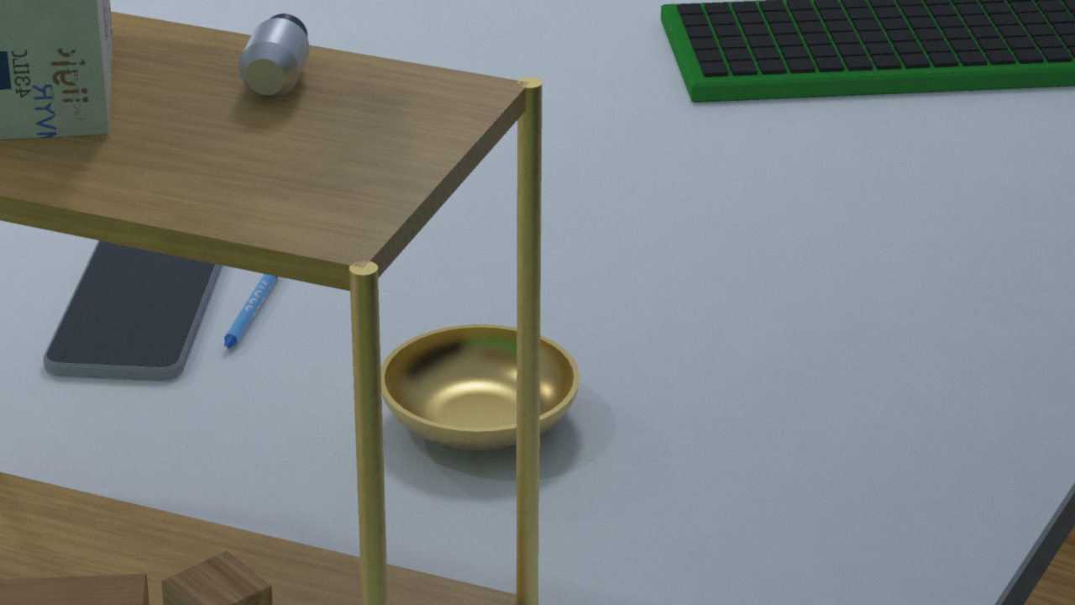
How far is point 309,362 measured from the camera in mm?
1325

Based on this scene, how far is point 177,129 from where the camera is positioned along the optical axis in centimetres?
96.2

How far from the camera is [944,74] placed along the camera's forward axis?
161.1 cm

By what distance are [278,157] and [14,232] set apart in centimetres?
54.6

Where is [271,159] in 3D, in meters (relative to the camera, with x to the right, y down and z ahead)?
(-0.101, -0.054, 0.941)

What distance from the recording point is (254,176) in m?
0.929

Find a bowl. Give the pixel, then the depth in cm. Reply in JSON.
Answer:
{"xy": [472, 386], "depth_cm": 129.8}

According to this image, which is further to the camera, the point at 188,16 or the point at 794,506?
the point at 188,16

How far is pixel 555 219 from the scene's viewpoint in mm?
1465

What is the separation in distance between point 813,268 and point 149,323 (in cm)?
37.6

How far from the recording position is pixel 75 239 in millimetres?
1440

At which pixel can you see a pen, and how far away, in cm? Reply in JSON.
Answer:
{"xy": [249, 311], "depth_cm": 135.7}

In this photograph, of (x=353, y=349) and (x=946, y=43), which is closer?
(x=353, y=349)

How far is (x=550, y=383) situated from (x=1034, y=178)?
1.284ft

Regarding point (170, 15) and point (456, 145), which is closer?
point (456, 145)

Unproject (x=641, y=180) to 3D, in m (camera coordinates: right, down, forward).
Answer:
(0.063, -0.074, 1.509)

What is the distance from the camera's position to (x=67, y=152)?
0.945 metres

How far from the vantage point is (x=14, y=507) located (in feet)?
3.904

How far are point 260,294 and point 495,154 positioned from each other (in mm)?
225
